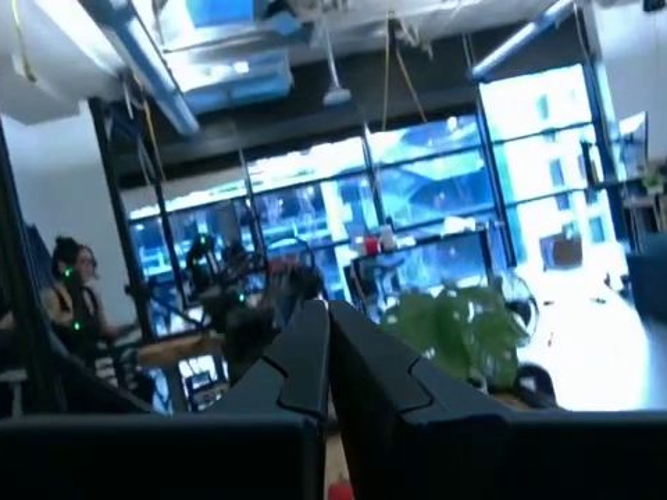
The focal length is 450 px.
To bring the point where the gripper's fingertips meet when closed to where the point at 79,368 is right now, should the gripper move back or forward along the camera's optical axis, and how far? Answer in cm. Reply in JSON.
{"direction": "forward", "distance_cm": 58.1}

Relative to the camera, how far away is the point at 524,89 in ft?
14.32

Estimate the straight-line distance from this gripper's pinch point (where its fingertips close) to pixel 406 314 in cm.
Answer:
48.1

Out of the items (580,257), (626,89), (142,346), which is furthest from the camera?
(580,257)

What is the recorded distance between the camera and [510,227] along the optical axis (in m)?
4.46

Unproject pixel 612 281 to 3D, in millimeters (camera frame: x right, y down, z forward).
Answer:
(2314, 260, 3985)

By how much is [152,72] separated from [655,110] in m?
3.99

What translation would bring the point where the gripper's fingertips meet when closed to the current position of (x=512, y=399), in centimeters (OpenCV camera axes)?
(28.2, 22.0, 63.8)

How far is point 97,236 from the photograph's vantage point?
11.586 ft

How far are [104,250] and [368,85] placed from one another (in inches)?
112.42

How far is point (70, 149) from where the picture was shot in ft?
11.88

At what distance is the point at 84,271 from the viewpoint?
7.928 feet

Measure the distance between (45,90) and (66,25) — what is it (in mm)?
837

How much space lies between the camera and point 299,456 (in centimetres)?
3.6

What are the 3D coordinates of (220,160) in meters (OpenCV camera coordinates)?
(-1.100, -0.868, 4.296)

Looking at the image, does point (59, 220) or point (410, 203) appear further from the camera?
point (410, 203)

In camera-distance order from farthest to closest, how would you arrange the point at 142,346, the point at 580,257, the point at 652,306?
1. the point at 580,257
2. the point at 652,306
3. the point at 142,346

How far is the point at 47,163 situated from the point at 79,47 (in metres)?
1.02

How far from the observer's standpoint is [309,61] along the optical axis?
14.202 ft

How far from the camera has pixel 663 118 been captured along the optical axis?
12.285ft

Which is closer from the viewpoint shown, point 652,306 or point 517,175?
point 652,306

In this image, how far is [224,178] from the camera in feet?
14.06

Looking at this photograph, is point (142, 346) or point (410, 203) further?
point (410, 203)

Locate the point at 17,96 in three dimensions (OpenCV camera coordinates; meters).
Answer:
(-2.588, -1.260, 3.446)

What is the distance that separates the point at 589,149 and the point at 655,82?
0.66m

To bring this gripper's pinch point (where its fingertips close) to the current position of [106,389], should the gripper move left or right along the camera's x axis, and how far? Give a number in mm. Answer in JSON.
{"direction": "left", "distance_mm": 365}

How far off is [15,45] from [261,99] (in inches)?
81.28
